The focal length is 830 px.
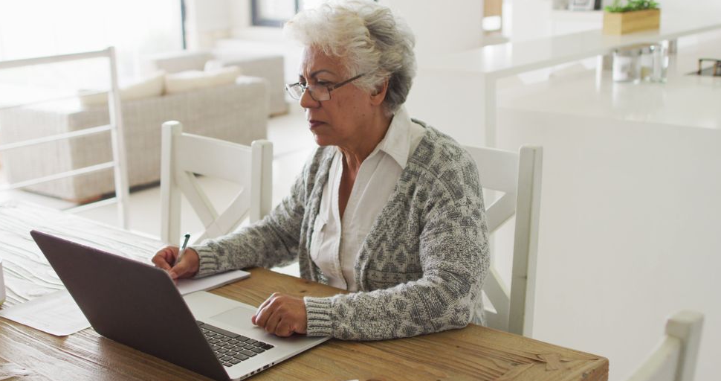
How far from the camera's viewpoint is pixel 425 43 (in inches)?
302

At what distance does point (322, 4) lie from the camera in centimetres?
157

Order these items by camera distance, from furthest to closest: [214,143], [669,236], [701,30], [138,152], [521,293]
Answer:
[138,152]
[701,30]
[669,236]
[214,143]
[521,293]

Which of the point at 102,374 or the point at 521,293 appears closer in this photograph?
the point at 102,374

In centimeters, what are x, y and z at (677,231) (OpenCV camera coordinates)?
(94, 12, 249)

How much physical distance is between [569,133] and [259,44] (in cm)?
574

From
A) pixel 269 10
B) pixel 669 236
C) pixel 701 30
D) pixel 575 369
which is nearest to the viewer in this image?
pixel 575 369

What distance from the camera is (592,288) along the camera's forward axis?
2694 mm

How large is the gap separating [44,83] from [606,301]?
5980mm

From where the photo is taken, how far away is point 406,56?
5.29ft

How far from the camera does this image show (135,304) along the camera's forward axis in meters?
1.22

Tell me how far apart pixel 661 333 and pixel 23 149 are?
12.9 feet

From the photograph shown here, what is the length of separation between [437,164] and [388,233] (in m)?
0.16

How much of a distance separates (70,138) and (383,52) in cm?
349

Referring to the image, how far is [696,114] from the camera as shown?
2.62 meters

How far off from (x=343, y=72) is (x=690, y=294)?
4.80 feet

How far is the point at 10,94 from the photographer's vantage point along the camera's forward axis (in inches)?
229

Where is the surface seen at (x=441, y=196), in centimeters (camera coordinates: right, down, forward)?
(15, 1, 150)

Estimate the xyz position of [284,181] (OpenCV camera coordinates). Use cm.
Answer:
(-48, -5, 521)

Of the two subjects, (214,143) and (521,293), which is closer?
(521,293)

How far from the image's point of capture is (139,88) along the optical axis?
4.97 meters

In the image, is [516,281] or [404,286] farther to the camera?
[516,281]

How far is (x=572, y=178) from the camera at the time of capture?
271 centimetres
